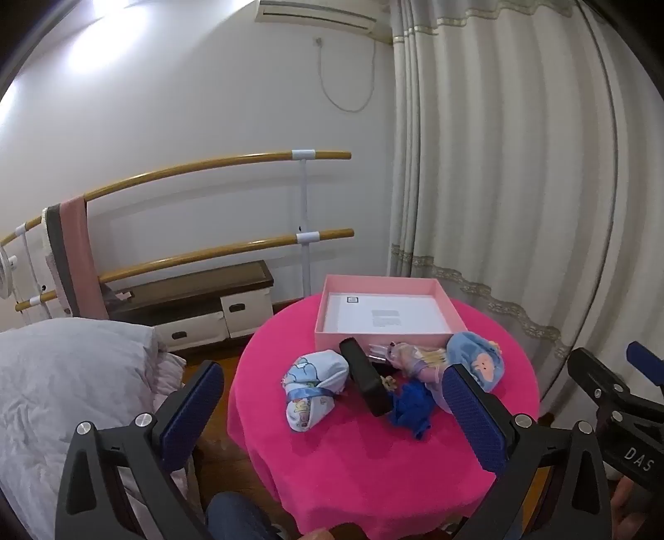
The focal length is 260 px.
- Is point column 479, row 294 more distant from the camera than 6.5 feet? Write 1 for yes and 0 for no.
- 0
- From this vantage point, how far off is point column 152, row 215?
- The range from the camera to point column 152, row 215 is 4.1 feet.
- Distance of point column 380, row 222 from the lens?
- From where the picture was taken, point column 380, row 222 is about 6.1 feet away.
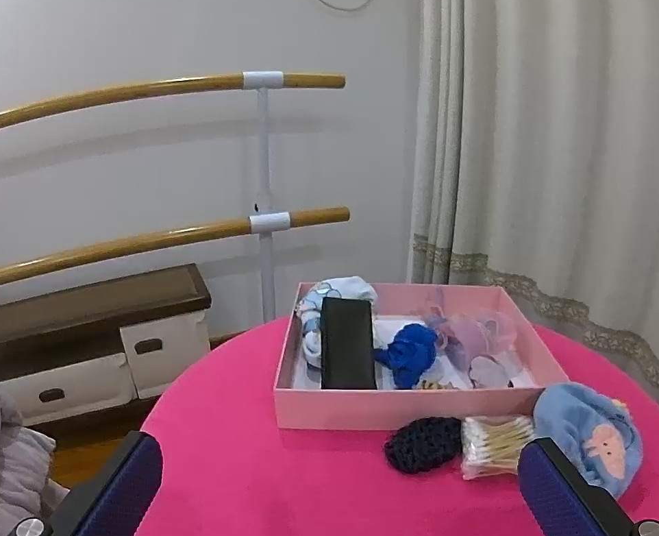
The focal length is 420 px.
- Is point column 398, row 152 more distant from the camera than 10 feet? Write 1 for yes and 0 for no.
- 0
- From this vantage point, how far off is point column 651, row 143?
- The range from the camera to point column 651, row 143 is 2.8 feet.
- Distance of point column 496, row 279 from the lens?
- From where the picture was taken, point column 496, row 279 is about 4.9 feet away.
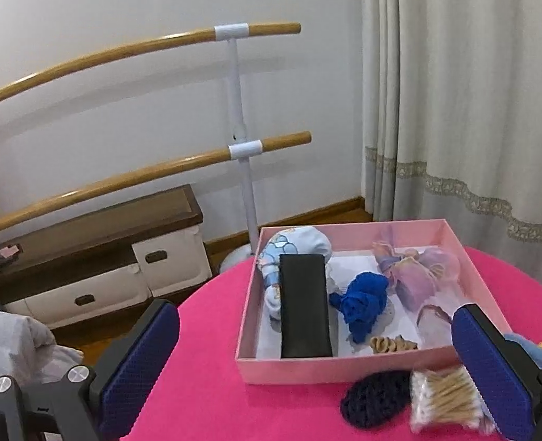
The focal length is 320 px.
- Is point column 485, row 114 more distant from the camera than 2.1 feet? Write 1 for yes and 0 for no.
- 1
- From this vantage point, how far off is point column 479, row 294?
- The range from the camera to point column 479, row 294 is 1.1 feet.
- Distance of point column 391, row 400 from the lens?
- From where the picture was taken, point column 391, row 400 is about 0.9 feet away.
